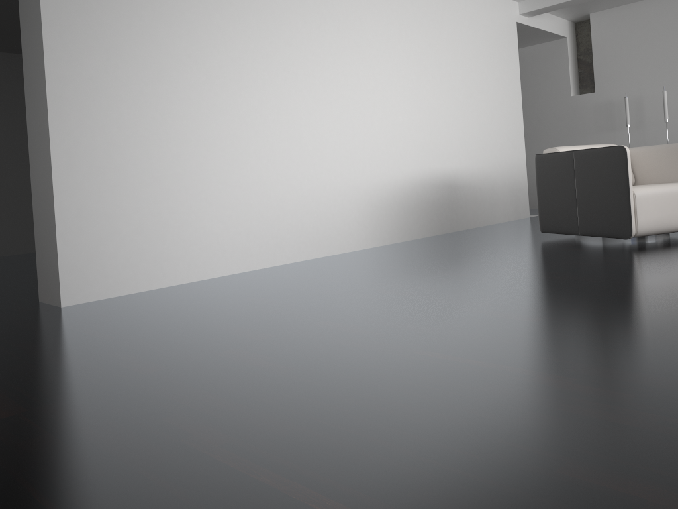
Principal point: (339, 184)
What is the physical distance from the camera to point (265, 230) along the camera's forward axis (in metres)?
3.99

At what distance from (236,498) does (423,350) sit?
910mm

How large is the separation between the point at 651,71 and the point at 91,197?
6581 millimetres

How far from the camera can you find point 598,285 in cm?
263

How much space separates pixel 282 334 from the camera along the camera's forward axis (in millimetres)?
2140

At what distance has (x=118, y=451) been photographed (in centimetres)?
124

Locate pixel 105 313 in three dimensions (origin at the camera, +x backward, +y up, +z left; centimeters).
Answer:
(-278, -61, 111)

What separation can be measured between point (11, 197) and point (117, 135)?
4053mm

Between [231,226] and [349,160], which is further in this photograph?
[349,160]

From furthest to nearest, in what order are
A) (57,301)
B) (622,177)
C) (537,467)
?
(622,177) > (57,301) > (537,467)

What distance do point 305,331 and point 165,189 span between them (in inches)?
65.6

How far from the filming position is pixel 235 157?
3.84 m

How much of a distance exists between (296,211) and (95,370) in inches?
95.4

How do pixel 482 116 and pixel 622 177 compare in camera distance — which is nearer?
pixel 622 177

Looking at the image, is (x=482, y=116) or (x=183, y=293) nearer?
(x=183, y=293)

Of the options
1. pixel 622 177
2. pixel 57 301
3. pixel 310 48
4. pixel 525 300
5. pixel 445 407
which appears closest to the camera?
pixel 445 407

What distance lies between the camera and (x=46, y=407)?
1.54 metres

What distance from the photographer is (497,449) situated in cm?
113

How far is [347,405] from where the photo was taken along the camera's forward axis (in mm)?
1408

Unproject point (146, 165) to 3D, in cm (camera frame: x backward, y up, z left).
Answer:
(-339, 11, 112)

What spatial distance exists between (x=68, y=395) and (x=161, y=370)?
272mm

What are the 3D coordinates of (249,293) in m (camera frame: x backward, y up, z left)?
(-3.02, -0.57, 0.46)

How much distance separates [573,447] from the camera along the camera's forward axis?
1.12 metres
